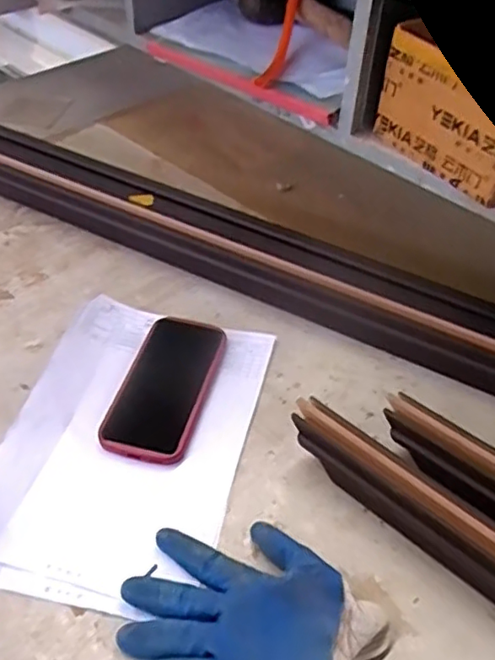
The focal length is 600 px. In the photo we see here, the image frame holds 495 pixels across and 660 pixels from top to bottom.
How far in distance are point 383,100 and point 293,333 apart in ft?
0.86

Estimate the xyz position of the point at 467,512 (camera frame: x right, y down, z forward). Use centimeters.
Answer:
(16.6, 13.8, 46.0)

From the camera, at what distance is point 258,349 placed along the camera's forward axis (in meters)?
0.64

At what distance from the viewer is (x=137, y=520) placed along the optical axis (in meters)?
0.50

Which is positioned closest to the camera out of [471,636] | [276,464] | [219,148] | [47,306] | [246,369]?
[471,636]

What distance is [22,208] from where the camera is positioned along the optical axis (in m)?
0.82

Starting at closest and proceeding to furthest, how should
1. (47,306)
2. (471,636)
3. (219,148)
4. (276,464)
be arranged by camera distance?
(471,636) < (276,464) < (47,306) < (219,148)

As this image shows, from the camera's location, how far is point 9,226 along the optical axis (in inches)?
31.03

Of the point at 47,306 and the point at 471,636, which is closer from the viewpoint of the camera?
the point at 471,636

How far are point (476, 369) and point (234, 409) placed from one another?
0.26 metres

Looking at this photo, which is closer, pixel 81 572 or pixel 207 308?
pixel 81 572

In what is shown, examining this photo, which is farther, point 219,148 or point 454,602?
point 219,148

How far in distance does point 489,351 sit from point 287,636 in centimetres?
35.5

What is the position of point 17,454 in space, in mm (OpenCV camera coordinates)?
(-204, 110, 532)

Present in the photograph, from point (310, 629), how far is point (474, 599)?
140 millimetres

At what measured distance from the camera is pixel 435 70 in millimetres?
560

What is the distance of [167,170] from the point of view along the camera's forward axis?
36.31 inches

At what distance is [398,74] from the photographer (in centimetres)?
59.7

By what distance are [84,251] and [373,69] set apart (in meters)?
0.40

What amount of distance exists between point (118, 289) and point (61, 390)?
0.16 m

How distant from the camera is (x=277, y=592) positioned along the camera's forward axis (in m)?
0.44

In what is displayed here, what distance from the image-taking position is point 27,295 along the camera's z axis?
698 millimetres

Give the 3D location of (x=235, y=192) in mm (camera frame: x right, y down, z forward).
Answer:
(-17, -198, 864)
